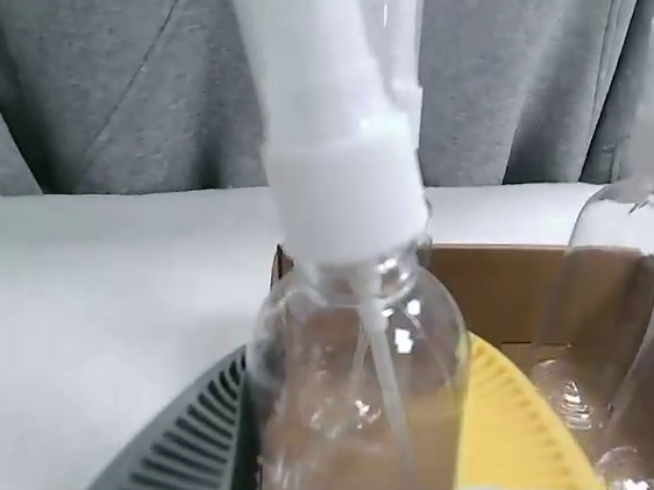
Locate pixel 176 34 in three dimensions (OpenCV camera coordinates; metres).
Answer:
(-0.083, -0.116, 0.292)

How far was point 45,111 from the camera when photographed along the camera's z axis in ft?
1.04

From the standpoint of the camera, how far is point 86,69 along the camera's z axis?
303mm

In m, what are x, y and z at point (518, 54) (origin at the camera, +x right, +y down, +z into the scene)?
(0.121, -0.121, 0.332)

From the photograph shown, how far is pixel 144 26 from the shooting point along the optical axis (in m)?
0.29

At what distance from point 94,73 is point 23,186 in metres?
0.09

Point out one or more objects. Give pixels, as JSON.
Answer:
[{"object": "clear bottle", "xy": [361, 391]}]

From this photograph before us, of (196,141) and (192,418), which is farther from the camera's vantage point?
(196,141)

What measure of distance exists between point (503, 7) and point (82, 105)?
25.7cm

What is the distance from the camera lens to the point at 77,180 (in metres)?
0.35

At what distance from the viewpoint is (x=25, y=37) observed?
0.30 metres

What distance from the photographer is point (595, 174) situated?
1.358ft

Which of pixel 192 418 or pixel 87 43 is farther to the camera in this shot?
pixel 87 43

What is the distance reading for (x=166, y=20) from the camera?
0.942ft

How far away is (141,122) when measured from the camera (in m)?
0.32

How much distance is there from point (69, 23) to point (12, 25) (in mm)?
34

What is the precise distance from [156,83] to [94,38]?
1.51 inches
